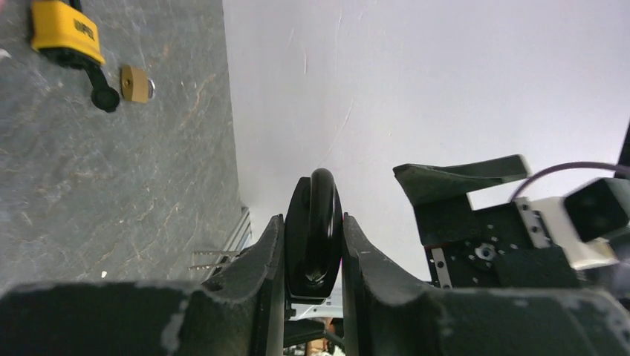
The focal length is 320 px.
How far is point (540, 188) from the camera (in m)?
0.80
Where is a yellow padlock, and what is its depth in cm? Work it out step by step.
Location: (138, 85)
Edge pixels: (137, 67), (137, 101)
Size in the image = 101 - 67 = 34 px
True size ≈ 3.7 cm
Distance = focal length * true size / size in the image = 320 * 3.7 / 34 = 34.8 cm
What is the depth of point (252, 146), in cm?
79.3
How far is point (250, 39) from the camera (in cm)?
70.9
